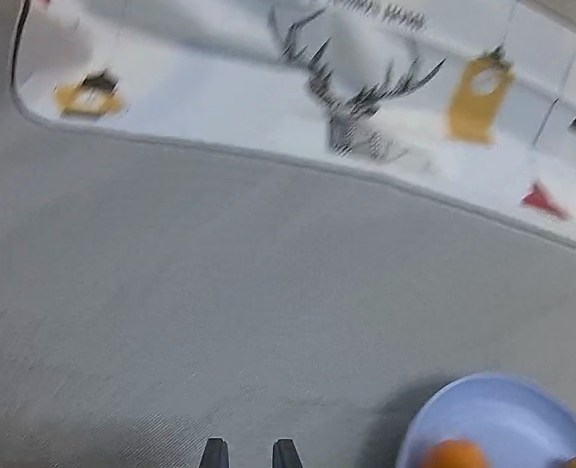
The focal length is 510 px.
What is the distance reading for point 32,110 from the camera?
35.6 centimetres

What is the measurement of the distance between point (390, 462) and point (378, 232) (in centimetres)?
18.8

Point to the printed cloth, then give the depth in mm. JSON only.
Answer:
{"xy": [369, 100], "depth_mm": 525}

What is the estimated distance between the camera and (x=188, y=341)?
272 millimetres

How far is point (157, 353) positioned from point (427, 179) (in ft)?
1.054

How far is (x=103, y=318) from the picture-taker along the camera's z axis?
0.262m

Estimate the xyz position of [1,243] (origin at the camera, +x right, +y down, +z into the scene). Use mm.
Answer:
(-169, -1, 268)

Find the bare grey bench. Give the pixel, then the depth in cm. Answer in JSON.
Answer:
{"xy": [133, 317], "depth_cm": 27.0}

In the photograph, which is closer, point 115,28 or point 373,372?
point 373,372

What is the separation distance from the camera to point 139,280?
0.289m

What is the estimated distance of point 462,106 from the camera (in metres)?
0.547

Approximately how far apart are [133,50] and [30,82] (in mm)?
126

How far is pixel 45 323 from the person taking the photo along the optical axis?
0.246m

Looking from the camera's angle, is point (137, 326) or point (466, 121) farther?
point (466, 121)

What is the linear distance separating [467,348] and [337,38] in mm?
318

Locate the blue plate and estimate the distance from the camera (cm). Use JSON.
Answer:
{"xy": [505, 396], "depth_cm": 30.3}

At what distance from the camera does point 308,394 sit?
0.902ft

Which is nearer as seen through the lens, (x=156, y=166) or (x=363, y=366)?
(x=363, y=366)

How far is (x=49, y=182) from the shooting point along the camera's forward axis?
1.034 feet

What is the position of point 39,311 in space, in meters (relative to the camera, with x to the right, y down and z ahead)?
(-0.135, 0.038, 0.249)
